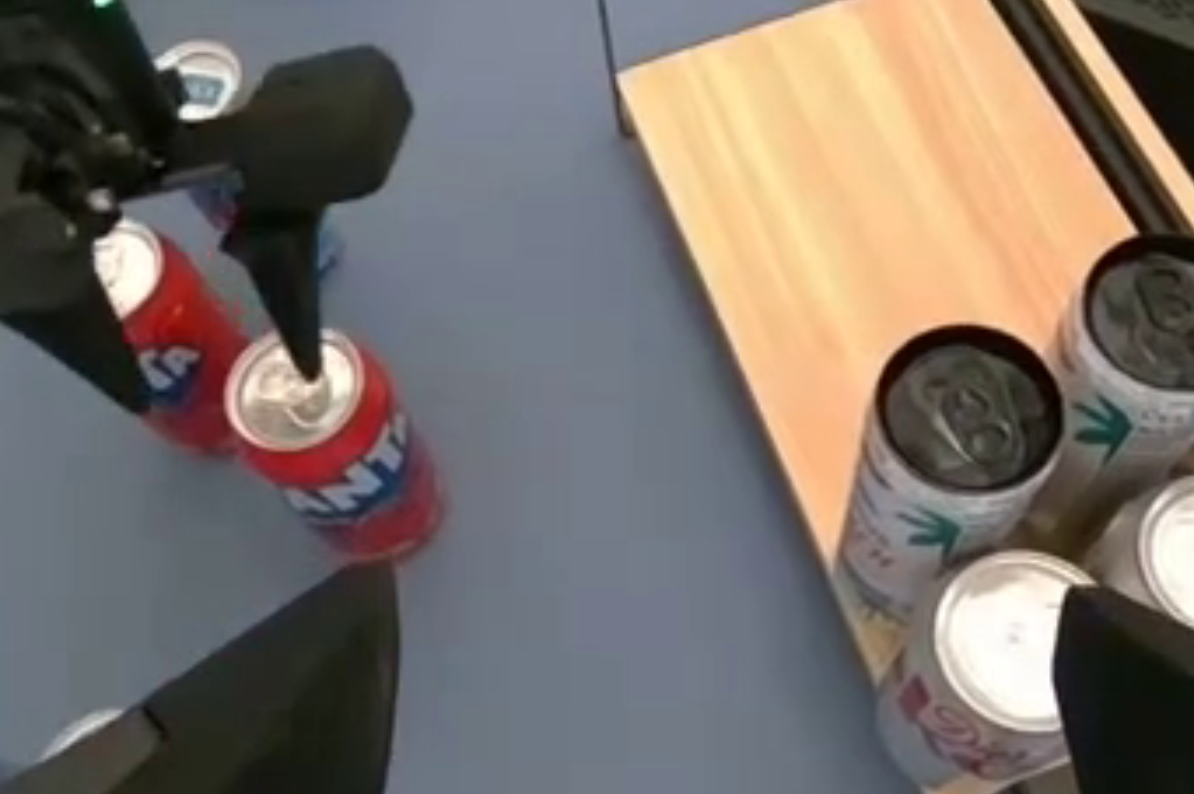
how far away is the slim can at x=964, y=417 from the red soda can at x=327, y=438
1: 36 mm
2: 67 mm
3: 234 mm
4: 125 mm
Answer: 3
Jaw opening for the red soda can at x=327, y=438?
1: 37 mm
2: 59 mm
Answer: 2
